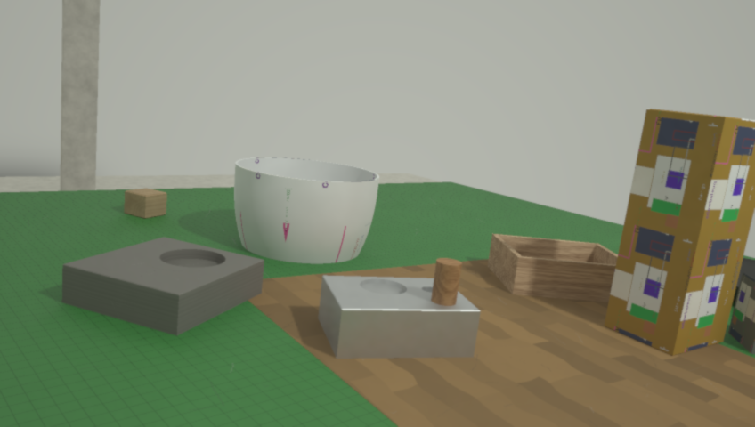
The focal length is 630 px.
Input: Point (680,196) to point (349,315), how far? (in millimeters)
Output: 246
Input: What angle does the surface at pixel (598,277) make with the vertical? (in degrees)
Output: 0
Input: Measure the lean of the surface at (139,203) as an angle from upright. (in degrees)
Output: 0
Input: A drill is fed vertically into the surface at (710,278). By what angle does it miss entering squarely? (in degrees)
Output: 90
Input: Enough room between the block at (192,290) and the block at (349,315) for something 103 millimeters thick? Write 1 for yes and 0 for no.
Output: 0
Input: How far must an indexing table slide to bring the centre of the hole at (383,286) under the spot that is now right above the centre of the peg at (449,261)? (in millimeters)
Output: 43
